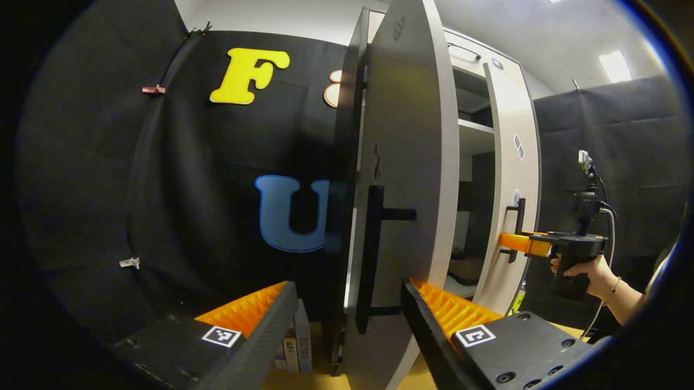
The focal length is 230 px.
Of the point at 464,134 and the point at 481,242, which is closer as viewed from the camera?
the point at 464,134

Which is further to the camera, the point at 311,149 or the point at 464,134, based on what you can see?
the point at 311,149

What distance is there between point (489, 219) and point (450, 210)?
62.8cm

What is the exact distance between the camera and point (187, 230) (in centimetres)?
59.0

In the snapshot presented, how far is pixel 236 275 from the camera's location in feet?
2.165

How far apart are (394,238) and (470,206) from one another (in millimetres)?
653

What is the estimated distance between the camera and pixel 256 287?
0.687 metres

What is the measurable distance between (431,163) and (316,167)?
0.646 metres

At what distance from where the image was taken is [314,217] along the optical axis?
76.9cm

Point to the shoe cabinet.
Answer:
[350, 315]

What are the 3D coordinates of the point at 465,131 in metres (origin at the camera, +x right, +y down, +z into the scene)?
(0.282, -0.165, 0.463)

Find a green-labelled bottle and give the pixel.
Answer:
(518, 301)

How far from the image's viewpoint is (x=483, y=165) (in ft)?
2.169

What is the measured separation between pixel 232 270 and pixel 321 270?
1.032ft

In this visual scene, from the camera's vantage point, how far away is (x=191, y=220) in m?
0.595

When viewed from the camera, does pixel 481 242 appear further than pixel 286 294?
Yes

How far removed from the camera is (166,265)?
54.8 cm

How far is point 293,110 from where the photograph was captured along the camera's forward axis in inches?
28.49

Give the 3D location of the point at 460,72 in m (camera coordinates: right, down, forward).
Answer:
(0.282, -0.336, 0.426)
